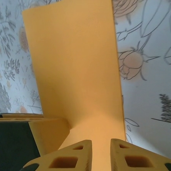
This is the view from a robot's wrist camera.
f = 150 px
the sheet at [73, 65] L/R of the jaws	Left
camera-to-sheet at [73, 65] distance	12.2cm
Up or down in image to aim the jaws at the sheet at [73, 65]	Up
